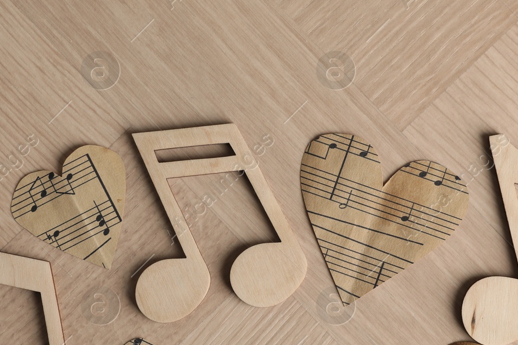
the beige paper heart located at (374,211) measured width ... 5.0cm
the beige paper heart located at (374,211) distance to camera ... 23.5cm
